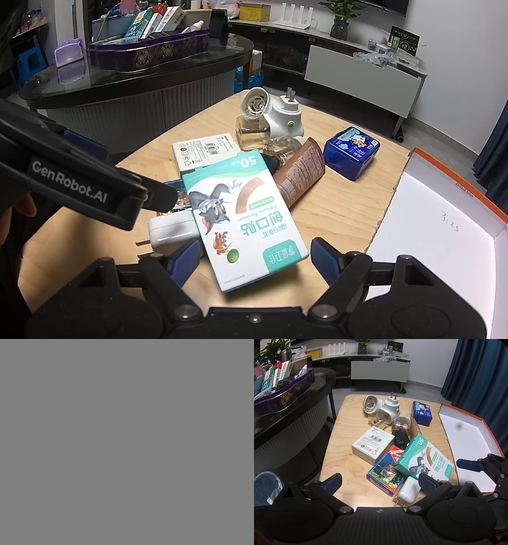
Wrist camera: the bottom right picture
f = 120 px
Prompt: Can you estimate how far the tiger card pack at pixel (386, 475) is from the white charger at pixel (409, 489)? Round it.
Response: Approx. 2 inches

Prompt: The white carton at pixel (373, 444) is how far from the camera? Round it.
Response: Approx. 9 inches

